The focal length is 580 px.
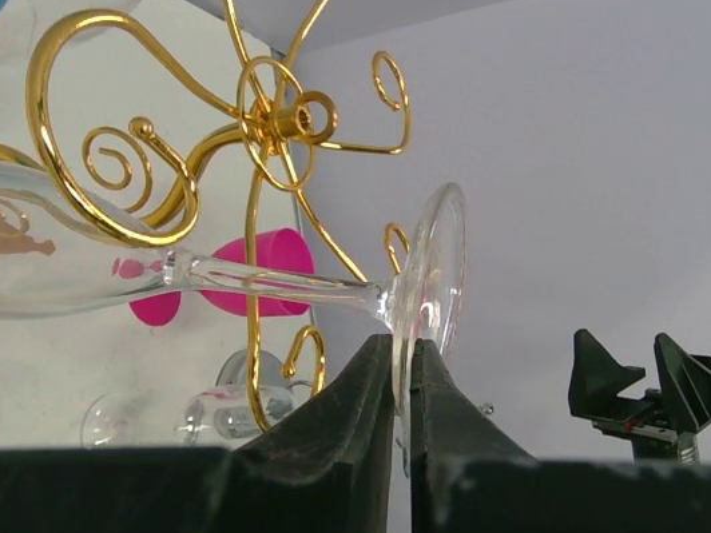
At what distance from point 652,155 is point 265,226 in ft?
1.85

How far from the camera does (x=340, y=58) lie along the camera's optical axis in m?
0.96

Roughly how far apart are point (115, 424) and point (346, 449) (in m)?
0.54

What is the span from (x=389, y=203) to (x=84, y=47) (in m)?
0.48

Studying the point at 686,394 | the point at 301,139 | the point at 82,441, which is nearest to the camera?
the point at 301,139

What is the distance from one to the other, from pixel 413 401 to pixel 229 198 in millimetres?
697

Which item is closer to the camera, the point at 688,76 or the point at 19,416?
the point at 19,416

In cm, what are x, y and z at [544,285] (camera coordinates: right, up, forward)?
(29.2, -2.9, 86.2)

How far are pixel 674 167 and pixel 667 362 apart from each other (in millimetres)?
472

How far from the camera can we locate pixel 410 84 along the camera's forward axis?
0.91m

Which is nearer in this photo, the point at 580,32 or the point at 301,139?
the point at 301,139

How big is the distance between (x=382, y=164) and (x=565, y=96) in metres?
0.30

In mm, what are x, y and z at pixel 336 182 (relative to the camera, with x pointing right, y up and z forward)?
(-28, 138, 967)

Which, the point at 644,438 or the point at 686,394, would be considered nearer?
the point at 686,394

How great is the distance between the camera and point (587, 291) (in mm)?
842

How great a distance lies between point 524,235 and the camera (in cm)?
86.7

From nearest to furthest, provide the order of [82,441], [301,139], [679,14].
[301,139]
[82,441]
[679,14]

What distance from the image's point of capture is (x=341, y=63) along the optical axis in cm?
95.5

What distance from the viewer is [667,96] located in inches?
30.71

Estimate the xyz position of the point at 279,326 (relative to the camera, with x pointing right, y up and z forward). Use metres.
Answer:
(-0.103, -0.085, 0.832)

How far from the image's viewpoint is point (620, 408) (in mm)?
503

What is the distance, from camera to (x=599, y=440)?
853mm

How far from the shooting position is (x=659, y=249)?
0.80 meters
